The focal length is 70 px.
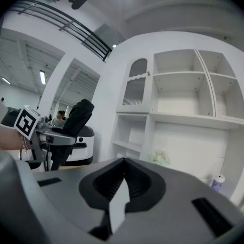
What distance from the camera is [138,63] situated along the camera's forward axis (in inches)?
22.91

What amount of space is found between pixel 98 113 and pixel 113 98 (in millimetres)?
414

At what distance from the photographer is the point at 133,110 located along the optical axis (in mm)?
512

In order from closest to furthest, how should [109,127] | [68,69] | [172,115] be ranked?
1. [172,115]
2. [109,127]
3. [68,69]

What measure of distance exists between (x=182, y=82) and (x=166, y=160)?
595 mm

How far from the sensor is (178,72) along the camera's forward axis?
359mm

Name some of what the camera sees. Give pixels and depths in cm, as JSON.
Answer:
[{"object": "umbrella", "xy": [78, 117], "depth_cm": 21.4}]

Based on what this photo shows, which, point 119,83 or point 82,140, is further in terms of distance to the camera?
point 119,83

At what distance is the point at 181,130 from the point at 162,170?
618 millimetres

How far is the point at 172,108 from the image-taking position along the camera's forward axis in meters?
0.564

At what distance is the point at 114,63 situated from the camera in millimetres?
1393

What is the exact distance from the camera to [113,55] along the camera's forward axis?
1564 mm

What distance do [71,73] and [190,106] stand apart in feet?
9.695

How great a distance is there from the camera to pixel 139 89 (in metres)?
0.513

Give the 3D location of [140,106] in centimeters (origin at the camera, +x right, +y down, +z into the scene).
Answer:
(12.7, -10.8, 48.0)

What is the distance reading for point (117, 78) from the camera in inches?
45.18

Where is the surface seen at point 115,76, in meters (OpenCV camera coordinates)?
(-0.117, -0.825, 1.190)
